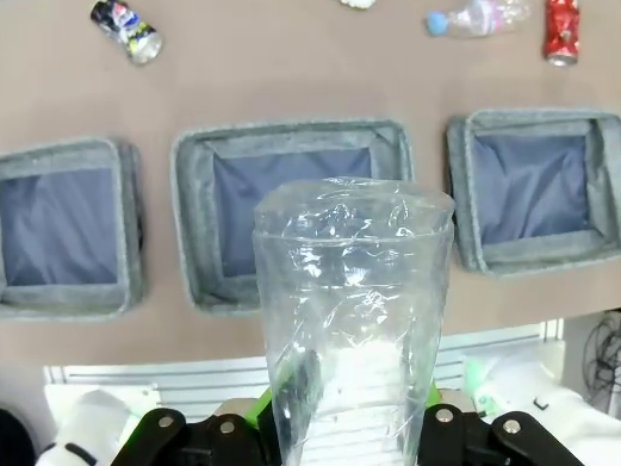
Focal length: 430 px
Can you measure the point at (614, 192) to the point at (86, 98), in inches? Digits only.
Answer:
30.9
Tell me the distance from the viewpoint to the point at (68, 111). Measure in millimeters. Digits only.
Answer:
537
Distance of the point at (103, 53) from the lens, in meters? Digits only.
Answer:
0.533
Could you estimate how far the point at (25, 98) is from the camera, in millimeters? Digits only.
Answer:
529
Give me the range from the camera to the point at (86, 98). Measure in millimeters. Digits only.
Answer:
538
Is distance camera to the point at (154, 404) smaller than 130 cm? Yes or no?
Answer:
Yes
